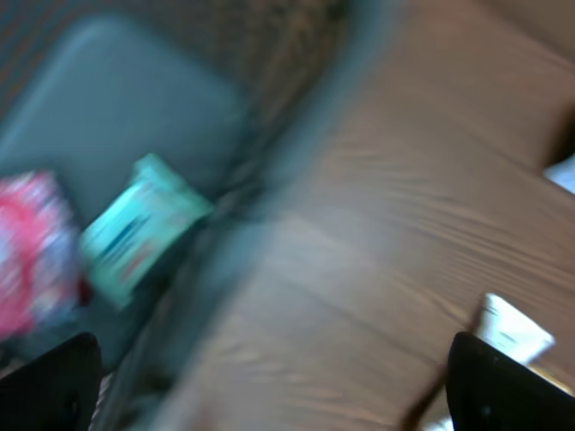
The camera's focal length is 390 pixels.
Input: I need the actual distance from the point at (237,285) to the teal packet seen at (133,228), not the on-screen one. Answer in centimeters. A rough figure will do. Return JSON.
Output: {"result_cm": 14}
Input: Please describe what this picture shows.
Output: The blurry picture shows a dark container holding a pinkish-red packet and a teal packet, beside a brown wood-grain surface with partly visible items at its right side and black gripper fingers at the bottom corners.
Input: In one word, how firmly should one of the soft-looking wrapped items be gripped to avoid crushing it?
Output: Gently
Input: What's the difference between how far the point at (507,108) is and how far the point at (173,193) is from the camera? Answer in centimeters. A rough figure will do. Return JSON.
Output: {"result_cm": 13}
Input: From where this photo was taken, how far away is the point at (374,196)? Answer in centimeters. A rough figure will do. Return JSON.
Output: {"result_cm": 49}
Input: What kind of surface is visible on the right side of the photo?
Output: It is a brown surface with a wood-grain pattern.
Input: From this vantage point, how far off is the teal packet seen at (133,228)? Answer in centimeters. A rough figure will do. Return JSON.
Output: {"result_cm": 38}
